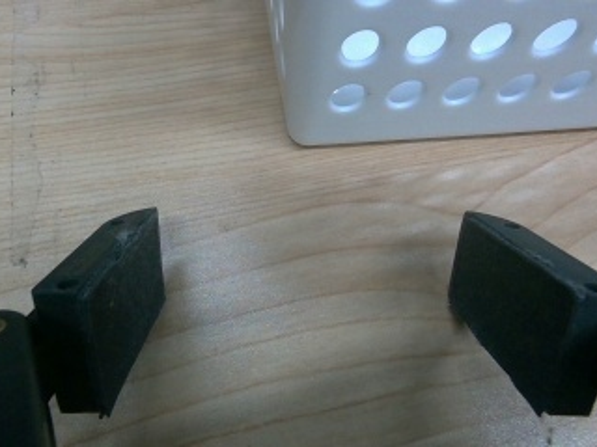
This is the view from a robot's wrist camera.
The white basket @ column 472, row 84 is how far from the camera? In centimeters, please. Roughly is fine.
The distance from the camera to the white basket @ column 472, row 84 is 12 cm.
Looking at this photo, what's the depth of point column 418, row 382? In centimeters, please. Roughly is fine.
The estimated depth of point column 418, row 382 from the camera is 10 cm.
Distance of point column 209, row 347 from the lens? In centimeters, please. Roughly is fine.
Point column 209, row 347 appears at a camera distance of 10 cm.
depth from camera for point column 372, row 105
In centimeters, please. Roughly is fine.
Looking through the camera, point column 372, row 105 is about 12 cm away.
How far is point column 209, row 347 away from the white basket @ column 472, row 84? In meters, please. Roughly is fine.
The 3D distance between point column 209, row 347 and the white basket @ column 472, row 84 comes to 0.10 m.
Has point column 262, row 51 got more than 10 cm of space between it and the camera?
yes
